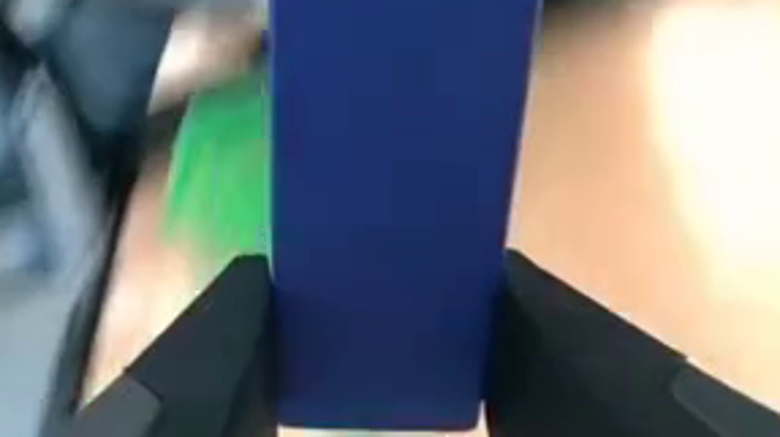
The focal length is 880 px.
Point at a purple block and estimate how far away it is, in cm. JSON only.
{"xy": [409, 42], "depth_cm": 8.4}
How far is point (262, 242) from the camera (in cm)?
54.6
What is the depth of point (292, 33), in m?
0.08
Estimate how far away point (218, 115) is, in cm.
60.9
